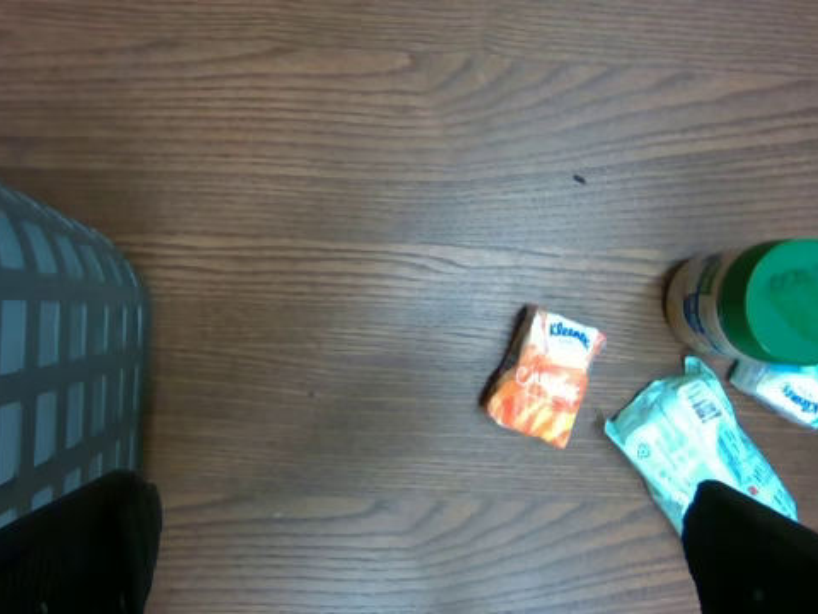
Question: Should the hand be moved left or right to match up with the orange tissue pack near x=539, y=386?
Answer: right

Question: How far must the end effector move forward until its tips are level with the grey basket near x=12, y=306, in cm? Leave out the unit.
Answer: 10.2

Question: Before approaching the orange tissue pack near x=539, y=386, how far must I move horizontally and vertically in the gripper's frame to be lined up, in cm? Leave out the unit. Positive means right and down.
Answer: [7.2, 11.3]

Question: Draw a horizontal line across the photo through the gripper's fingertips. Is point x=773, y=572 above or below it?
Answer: below

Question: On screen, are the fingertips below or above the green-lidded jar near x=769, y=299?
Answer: below

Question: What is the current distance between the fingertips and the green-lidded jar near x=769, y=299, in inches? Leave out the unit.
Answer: 10.2

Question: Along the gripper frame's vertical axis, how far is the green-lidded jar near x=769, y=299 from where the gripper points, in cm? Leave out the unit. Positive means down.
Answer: 4.6

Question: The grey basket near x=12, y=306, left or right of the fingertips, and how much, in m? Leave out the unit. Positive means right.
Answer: -0.142

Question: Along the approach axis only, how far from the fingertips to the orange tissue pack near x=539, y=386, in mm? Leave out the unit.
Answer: 203

